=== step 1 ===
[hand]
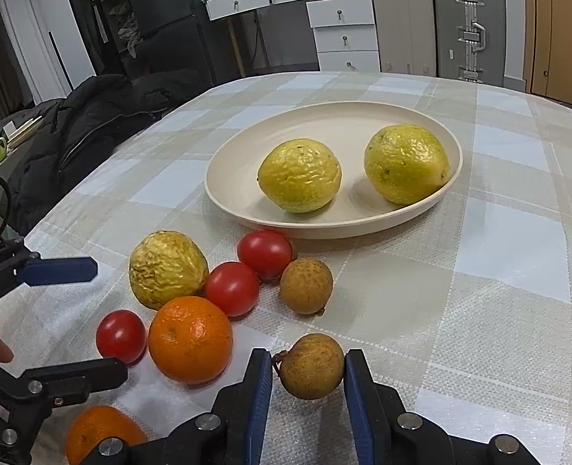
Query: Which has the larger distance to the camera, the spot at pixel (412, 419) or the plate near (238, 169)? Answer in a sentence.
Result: The farther one is the plate near (238, 169).
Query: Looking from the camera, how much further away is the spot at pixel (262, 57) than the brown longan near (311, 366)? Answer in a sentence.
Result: The spot at pixel (262, 57) is farther by 268.1cm.
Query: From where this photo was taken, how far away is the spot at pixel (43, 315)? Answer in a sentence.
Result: It's roughly 21.6cm from the lens.
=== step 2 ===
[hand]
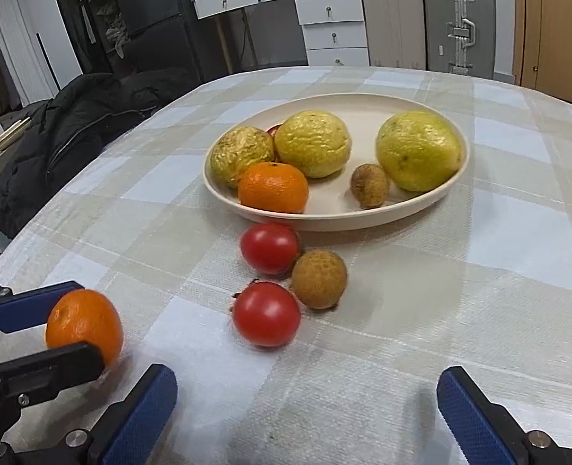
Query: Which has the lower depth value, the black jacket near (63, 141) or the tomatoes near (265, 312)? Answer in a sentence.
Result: That's the tomatoes.
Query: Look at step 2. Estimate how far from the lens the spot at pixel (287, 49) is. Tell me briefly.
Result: 260.3cm or so.
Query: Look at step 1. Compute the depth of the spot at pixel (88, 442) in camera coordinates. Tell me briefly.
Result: Roughly 9.3cm from the viewpoint.
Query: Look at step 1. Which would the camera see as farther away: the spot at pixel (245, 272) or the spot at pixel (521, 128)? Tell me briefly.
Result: Probably the spot at pixel (521, 128).
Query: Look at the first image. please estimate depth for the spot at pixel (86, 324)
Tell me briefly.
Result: Approximately 19.6cm.
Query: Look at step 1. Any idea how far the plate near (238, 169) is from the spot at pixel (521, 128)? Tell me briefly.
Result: Around 32.6cm, point to point.
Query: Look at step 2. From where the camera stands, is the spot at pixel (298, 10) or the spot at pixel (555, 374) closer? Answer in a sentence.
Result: The spot at pixel (555, 374) is the nearer one.
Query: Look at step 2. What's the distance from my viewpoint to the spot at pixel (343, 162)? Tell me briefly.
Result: About 22.9cm.
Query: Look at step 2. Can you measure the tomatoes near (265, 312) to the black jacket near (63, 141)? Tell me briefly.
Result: About 76.8cm apart.
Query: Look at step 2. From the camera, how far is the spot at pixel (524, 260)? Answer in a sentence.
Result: It's roughly 15.6cm from the lens.
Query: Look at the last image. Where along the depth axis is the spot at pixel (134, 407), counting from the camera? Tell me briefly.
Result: Looks like 7.8cm.
